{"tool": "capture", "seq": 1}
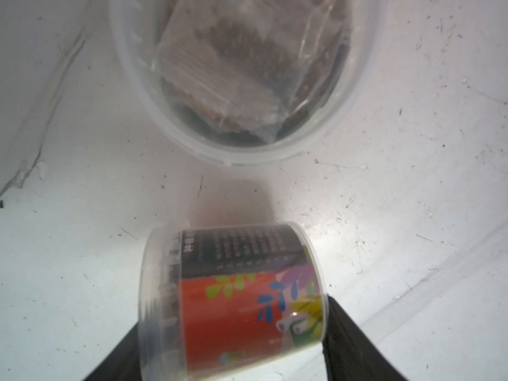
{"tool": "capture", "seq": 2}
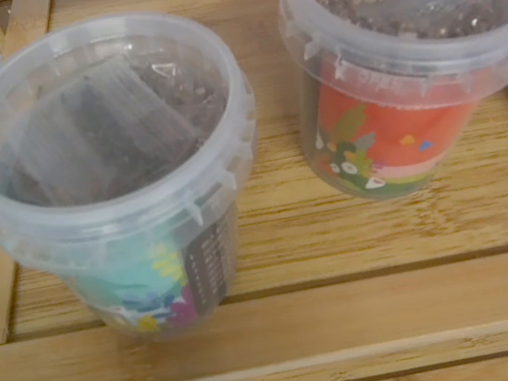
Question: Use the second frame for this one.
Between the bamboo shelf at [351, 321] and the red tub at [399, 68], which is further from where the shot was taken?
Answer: The bamboo shelf

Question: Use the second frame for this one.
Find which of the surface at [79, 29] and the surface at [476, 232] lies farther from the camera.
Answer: The surface at [476, 232]

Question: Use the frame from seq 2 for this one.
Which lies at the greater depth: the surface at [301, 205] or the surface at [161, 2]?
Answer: The surface at [161, 2]

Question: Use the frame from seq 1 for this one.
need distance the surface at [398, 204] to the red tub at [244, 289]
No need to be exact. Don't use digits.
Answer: Eleven centimetres

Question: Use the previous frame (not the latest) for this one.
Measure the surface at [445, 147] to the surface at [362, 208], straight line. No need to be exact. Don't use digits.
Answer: Five centimetres

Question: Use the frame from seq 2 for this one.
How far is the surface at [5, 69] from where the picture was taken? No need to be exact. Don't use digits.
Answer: Eleven centimetres

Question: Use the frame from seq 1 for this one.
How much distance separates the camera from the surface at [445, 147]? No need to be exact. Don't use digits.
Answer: Twelve centimetres

